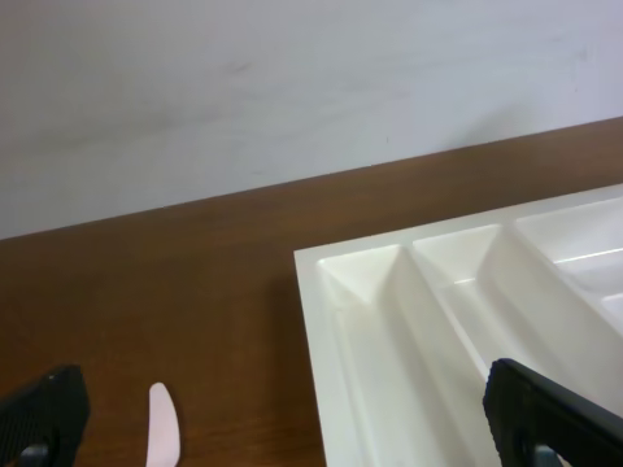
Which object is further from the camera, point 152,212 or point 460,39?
point 152,212

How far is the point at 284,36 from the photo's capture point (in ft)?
1.726

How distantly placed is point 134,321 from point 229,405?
156mm

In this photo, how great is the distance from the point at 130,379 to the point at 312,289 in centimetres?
16.7

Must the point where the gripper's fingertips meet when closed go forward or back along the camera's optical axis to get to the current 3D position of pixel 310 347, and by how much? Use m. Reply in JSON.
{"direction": "forward", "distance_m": 0.169}

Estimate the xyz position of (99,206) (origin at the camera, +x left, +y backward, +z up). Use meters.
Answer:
(0.316, -0.609, 0.040)

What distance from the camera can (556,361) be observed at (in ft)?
0.926

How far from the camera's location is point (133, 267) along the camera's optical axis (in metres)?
0.484

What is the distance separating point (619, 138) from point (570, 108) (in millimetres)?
77

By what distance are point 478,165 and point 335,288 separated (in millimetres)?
312

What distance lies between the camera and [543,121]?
604mm

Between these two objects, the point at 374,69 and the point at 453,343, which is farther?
the point at 374,69

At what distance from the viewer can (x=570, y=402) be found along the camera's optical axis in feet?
0.238

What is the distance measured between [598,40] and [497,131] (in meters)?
0.158

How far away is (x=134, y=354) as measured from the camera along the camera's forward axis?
35.7cm

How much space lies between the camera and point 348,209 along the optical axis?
1.696ft

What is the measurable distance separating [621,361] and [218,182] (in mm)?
501

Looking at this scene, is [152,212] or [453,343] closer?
[453,343]

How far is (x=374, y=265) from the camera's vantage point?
35.3 cm

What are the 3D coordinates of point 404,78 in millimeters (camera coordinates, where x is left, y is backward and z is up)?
(-122, -561, 204)

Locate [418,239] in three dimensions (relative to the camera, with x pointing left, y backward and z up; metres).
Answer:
(-0.087, -0.351, -0.005)

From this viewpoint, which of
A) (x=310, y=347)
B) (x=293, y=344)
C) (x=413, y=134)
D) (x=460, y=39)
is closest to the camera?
(x=310, y=347)

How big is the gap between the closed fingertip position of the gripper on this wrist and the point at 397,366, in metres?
0.227

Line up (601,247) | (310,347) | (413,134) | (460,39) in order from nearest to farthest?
(310,347) < (601,247) < (460,39) < (413,134)

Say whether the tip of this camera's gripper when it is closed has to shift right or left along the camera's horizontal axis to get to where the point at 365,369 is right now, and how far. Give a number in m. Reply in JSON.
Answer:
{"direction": "right", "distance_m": 0.044}

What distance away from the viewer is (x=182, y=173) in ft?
1.957

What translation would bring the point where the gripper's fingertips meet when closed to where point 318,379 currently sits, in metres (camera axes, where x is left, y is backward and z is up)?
(-0.010, -0.146, -0.049)
